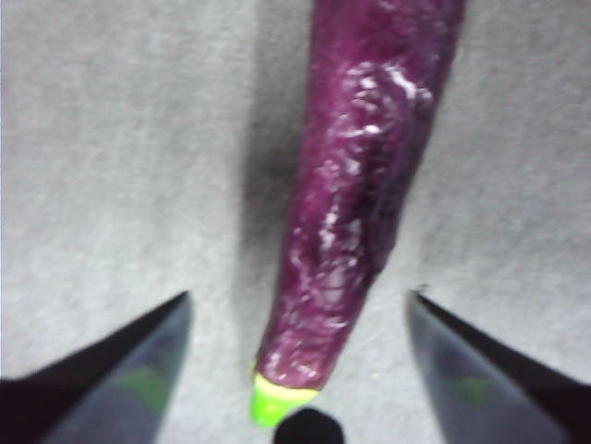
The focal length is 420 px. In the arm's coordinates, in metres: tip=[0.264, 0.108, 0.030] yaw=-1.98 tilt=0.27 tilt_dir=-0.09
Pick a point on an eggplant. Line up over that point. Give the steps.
Eggplant: pixel (382, 55)
Going straight down, the gripper lands at: (302, 301)
Error right in the picture ≈ 0.021 m
Error up in the picture ≈ 0.072 m
Picture right, in the arm's axes = (cos(yaw), sin(yaw)) = (cos(-1.98), sin(-1.98)) = (-0.398, -0.917)
Picture up, in the arm's axes = (-sin(yaw), cos(yaw)) = (0.917, -0.398)
Move = error right · picture right + error up · picture up = 0.021 · (-0.398, -0.917) + 0.072 · (0.917, -0.398) = (0.058, -0.048) m
New position = tip + move = (0.264, 0.108) + (0.058, -0.048) = (0.322, 0.060) m
Distance to move = √(0.058² + (-0.048)²) = 0.075 m
Lined up already (within 0.02 m)? 0.075 ≥ 0.02, so no
